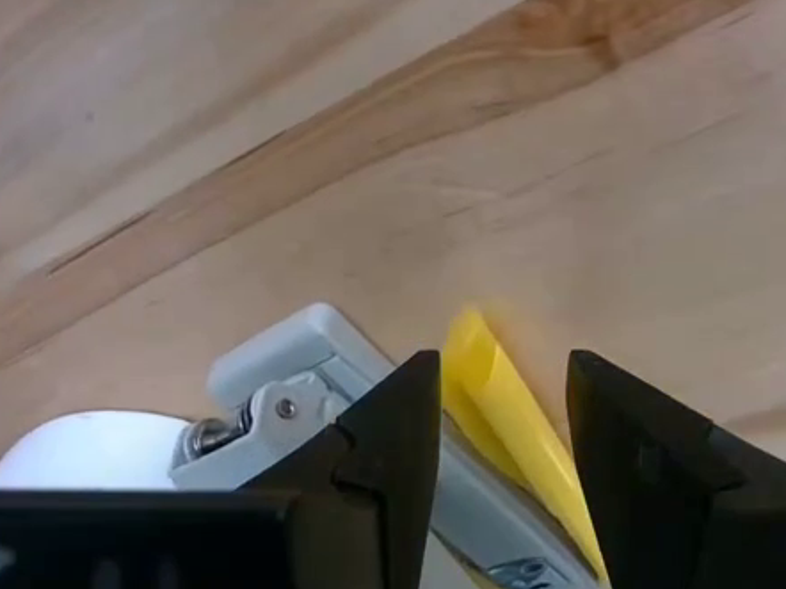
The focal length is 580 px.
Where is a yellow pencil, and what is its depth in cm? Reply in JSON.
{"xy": [493, 397], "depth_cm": 12.0}
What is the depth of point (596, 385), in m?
0.087
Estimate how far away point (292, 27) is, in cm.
8.5
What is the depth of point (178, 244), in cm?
10.8
